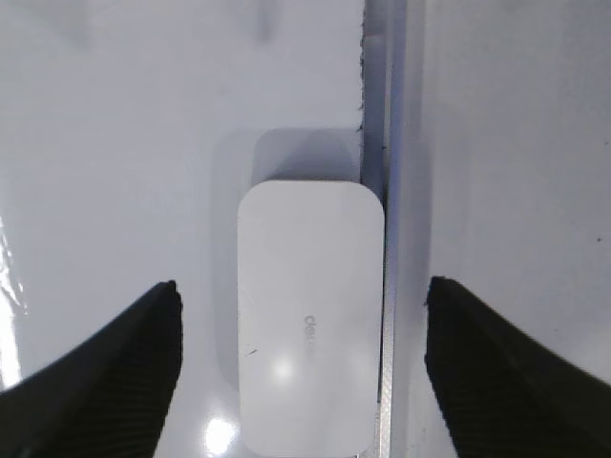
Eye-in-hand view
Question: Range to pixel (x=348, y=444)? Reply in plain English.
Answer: Pixel (x=348, y=444) is at a depth of 216 mm.

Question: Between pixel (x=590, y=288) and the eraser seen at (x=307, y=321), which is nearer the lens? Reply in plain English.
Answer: Between the eraser seen at (x=307, y=321) and pixel (x=590, y=288), the lens is nearest to the eraser seen at (x=307, y=321).

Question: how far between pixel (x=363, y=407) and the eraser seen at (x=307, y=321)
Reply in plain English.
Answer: Measured in 3D, the distance from pixel (x=363, y=407) to the eraser seen at (x=307, y=321) is 49 mm.

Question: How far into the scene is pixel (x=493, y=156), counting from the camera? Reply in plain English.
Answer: The distance from the camera to pixel (x=493, y=156) is 223 mm.

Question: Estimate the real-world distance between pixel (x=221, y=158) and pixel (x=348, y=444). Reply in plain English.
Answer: The Euclidean distance from pixel (x=221, y=158) to pixel (x=348, y=444) measures 144 mm.

